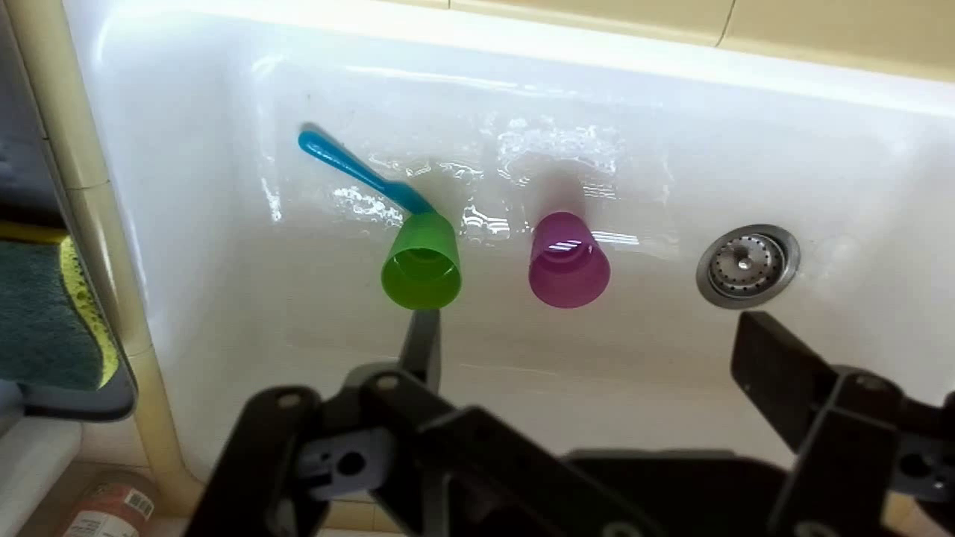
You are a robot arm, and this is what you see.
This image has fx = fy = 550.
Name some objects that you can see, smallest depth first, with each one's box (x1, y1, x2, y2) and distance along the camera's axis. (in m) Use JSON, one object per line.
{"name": "green yellow sponge", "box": [0, 221, 119, 390], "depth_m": 0.352}
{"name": "bottle with white label", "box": [57, 472, 157, 537], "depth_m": 0.510}
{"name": "purple plastic cup", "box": [528, 212, 610, 308], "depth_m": 0.517}
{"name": "blue plastic spoon", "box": [298, 131, 435, 214], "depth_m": 0.536}
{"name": "green plastic cup", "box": [381, 213, 462, 310], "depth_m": 0.576}
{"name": "metal sink strainer", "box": [696, 224, 800, 309], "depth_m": 0.605}
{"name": "white sink", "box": [66, 0, 955, 480], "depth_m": 0.609}

